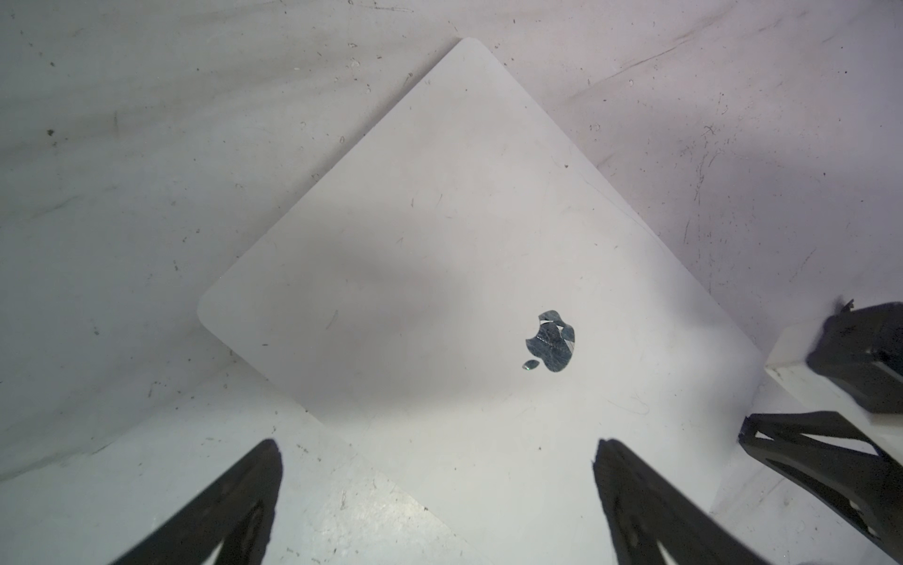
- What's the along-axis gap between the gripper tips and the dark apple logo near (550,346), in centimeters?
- 9 cm along the approach axis.
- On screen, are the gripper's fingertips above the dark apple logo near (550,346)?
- No.
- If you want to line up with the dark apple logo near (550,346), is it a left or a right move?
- From what I can see, right.
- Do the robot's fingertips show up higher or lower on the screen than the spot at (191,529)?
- The robot's fingertips are higher in the image.
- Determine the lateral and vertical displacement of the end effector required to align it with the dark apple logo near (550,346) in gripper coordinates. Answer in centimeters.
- It's 6 cm to the right and 3 cm down in the gripper's frame.
